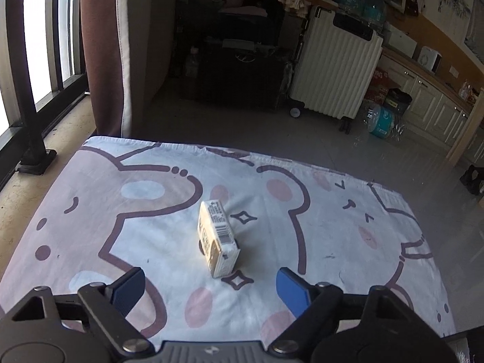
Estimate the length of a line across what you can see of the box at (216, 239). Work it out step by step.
True size ≈ 9.0 cm
Edge pixels: (203, 201), (229, 275)
Apparent size = √((229 − 203)² + (275 − 201)²) = 78 px
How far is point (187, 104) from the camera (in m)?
0.945
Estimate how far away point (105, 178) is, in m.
0.371
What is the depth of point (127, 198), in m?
0.351
